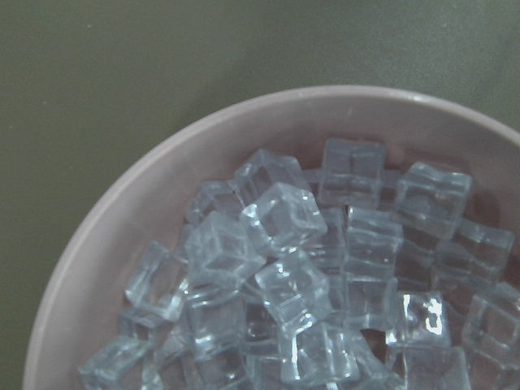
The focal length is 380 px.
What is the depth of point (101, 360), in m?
0.136
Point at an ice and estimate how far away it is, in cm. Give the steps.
Position in the image: (284, 218)
Endpoints: (247, 235), (314, 201)
Size in pixels = √((314 - 247)² + (235 - 201)²) = 75 px
True size ≈ 3.0 cm
Depth = focal length × true size / size in pixels = 380 × 3.0 / 75 = 15.2 cm
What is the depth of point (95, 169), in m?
0.220
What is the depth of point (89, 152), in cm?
22.1
